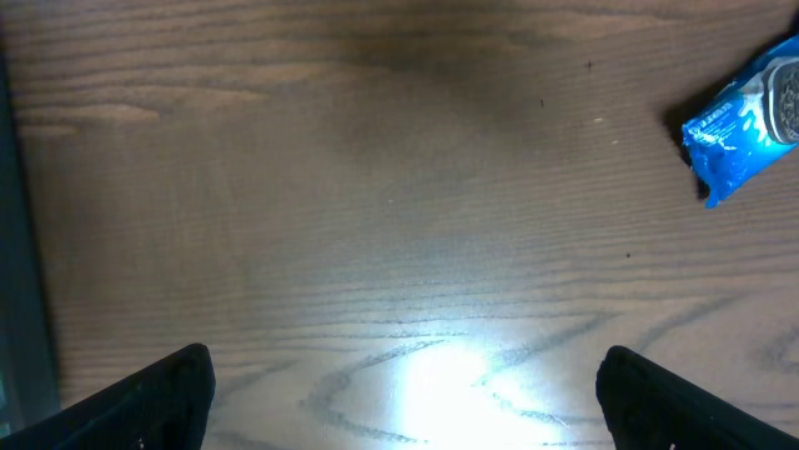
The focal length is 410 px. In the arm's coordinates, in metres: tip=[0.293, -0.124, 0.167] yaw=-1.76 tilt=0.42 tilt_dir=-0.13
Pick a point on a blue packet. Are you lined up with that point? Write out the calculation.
Blue packet: pixel (742, 133)
Going straight down, the gripper lands at: (408, 267)
Gap right in the picture ≈ 0.196 m
Gap up in the picture ≈ 0.085 m
Picture right, in the arm's axes = (cos(yaw), sin(yaw)) = (cos(-1.76), sin(-1.76)) = (-0.188, -0.982)
Picture up, in the arm's axes = (-sin(yaw), cos(yaw)) = (0.982, -0.188)
Move = gap right × picture right + gap up × picture up = 0.196 × (-0.188, -0.982) + 0.085 × (0.982, -0.188) = (0.047, -0.208) m
Target = tip + move = (0.293, -0.124) + (0.047, -0.208) = (0.340, -0.332) m
Length of the move = √(0.047² + (-0.208)²) = 0.213 m
Lined up (within 0.02 m)? 0.213 ≥ 0.02, so no
